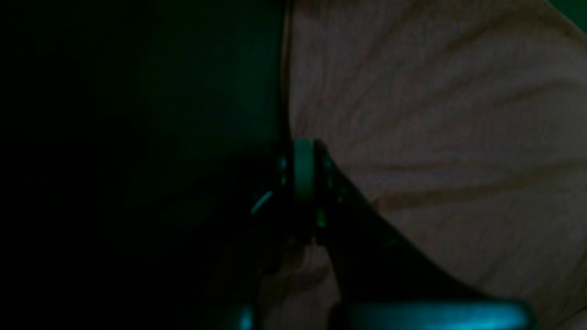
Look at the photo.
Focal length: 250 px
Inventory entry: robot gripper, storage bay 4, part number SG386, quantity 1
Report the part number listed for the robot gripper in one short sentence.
The part number is SG386.

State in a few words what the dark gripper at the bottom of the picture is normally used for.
grasping and holding things

Tell me the distance from the viewpoint to the point @ (435, 137). Answer in meters. Leave out the unit.
0.151

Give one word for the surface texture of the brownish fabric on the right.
wrinkled

Pick the nearer of point (121, 86) and point (484, 126).
point (121, 86)

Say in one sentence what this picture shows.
A dark gripper reaches toward a creased brownish cloth lying beside a very dark green area in dim light.

